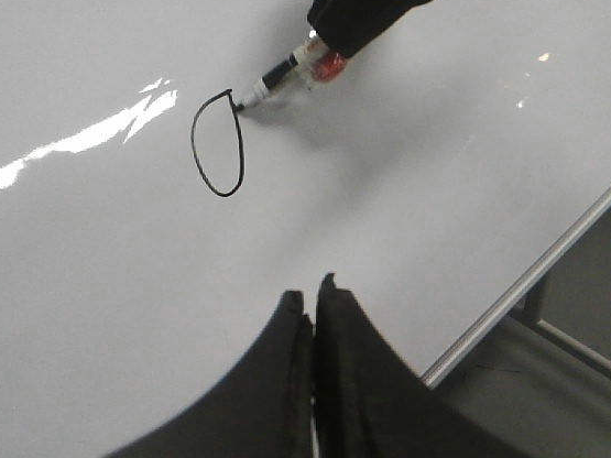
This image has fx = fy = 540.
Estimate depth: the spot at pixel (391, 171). 0.458 metres
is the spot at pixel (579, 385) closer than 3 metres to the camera yes
